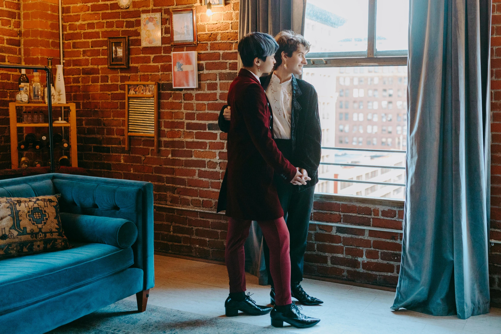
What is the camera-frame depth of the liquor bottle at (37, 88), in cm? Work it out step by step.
Edge pixels: (36, 69), (36, 103)
Real span parallel to the image plane ≈ 29.8 cm
Apparent span = 103 − 69 = 34 px
Focal length ≈ 450 px
Depth = focal length × real span ÷ apparent span = 450 × 29.8 ÷ 34 = 394.4 cm
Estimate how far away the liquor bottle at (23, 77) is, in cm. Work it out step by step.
Edge pixels: (22, 69), (22, 84)
Real span parallel to the image plane ≈ 13.6 cm
Apparent span = 84 − 69 = 15 px
Depth = focal length × real span ÷ apparent span = 450 × 13.6 ÷ 15 = 408.0 cm
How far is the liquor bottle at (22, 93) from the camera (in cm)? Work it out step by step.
Edge pixels: (22, 83), (22, 103)
Real span parallel to the image plane ≈ 17.0 cm
Apparent span = 103 − 83 = 20 px
Depth = focal length × real span ÷ apparent span = 450 × 17.0 ÷ 20 = 382.5 cm
